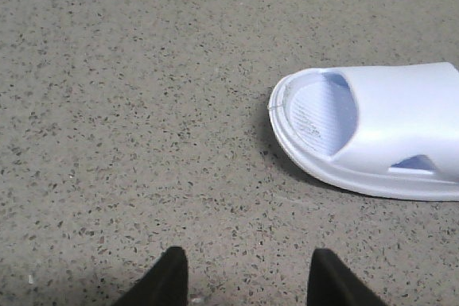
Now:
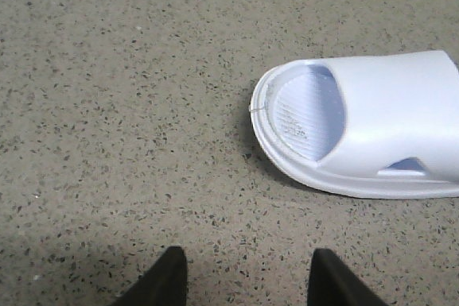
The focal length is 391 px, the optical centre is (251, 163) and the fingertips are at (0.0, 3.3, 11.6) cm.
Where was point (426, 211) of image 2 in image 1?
[436, 212]
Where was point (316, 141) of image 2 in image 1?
[329, 140]
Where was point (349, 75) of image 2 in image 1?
[363, 80]
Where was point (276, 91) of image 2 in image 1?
[292, 93]
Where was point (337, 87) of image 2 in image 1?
[350, 90]
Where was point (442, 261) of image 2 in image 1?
[452, 260]
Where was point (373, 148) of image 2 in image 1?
[384, 144]
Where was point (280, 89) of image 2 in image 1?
[296, 92]
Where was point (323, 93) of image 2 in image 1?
[336, 100]
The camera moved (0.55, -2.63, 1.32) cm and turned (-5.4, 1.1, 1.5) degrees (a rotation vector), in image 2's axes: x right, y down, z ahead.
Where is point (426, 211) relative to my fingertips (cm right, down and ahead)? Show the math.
In image 1: (436, 212)
Lens distortion: small
With the camera's turn undone = (436, 212) rotated by (5.4, -1.1, -1.5) degrees = (426, 170)
Shift in y = 170 - 211 = -41 px
Pixels from centre = 170 - 163 = 7 px
Depth = (focal length · move down - pixels from centre · move ahead) / shift = (391 · (-2.63) - 7 · 1.32) / (-41) = (-1028.33 - 9.24) / (-41) = -1037.57 / (-41) = 25.3 cm
Right of the camera = (x - centre x) · depth / focal length = (426 - 251) · 25.3 / 391 = 11.3 cm
Down from the camera = (y - centre y) · depth / focal length = (211 - 163) · 25.3 / 391 = 3.1 cm
Offset = (right, down, depth) - fingertips = (11.3, 3.1, 25.3) - (0.0, 3.3, 11.6) = (11.3, -0.2, 13.7) cm
Is that point where the fingertips would close? no
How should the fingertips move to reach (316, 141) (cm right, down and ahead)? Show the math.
In image 1: (329, 140)
Lens distortion: small
With the camera's turn undone = (329, 140) rotated by (5.4, -1.1, -1.5) degrees = (321, 101)
Shift in y = 101 - 141 = -40 px
Pixels from centre = 101 - 163 = -62 px
Depth = (focal length · move down - pixels from centre · move ahead) / shift = (391 · (-2.63) - (-62) · 1.32) / (-40) = (-1028.33 - (-81.84)) / (-40) = -946.49 / (-40) = 23.7 cm
Right of the camera = (x - centre x) · depth / focal length = (316 - 251) · 23.7 / 391 = 3.9 cm
Down from the camera = (y - centre y) · depth / focal length = (141 - 163) · 23.7 / 391 = -1.3 cm
Offset = (right, down, depth) - fingertips = (3.9, -1.3, 23.7) - (0.0, 3.3, 11.6) = (3.9, -4.6, 12.1) cm
Is that point where the fingertips would close? no
